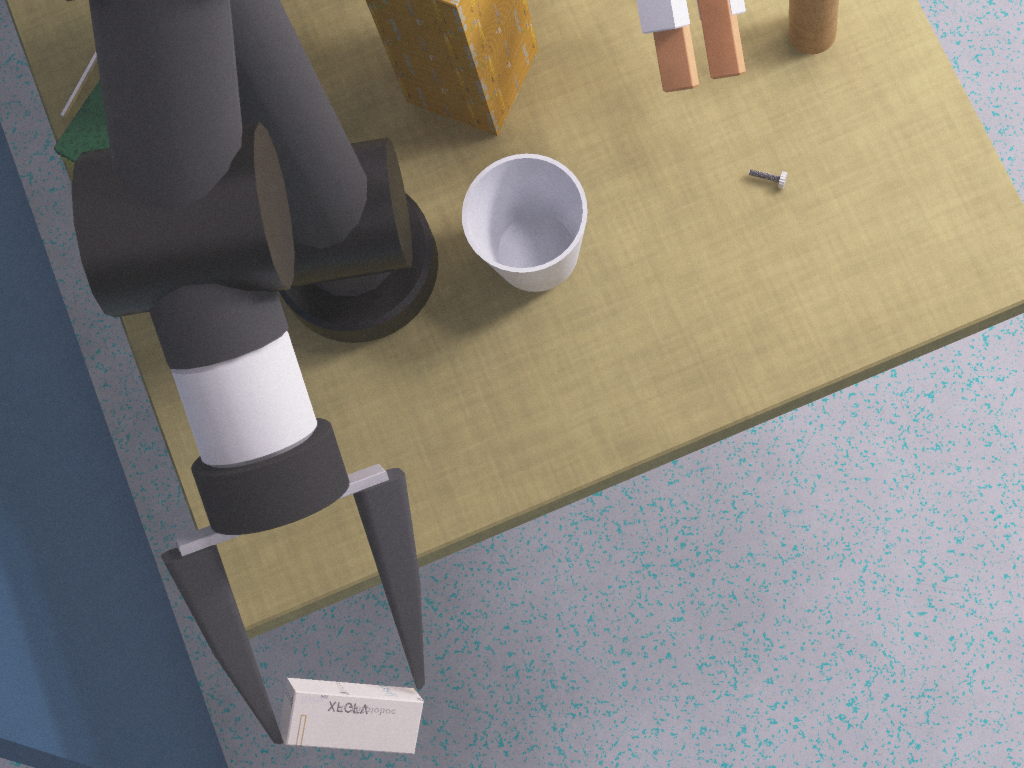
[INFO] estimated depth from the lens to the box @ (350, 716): 3.8ft
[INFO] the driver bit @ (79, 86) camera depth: 5.0ft
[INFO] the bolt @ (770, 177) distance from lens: 4.8ft
